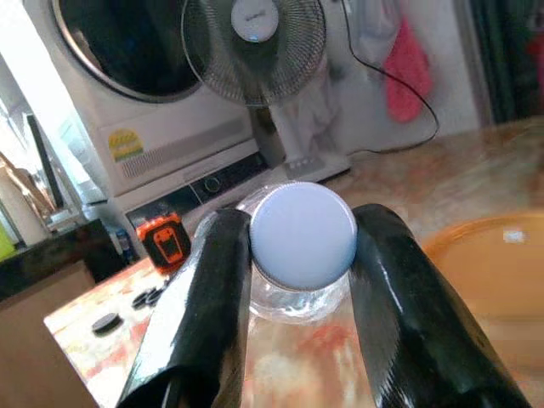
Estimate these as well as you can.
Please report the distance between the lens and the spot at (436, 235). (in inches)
The depth is 11.1 inches.
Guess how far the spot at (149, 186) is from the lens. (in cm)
Roughly 101.6 centimeters.
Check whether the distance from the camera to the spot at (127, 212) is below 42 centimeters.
No
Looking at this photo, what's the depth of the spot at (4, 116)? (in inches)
50.4 inches, roughly.
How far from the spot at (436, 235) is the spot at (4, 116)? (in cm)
Just about 155.5 centimeters.
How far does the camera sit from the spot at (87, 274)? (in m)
It's about 1.001 meters away.
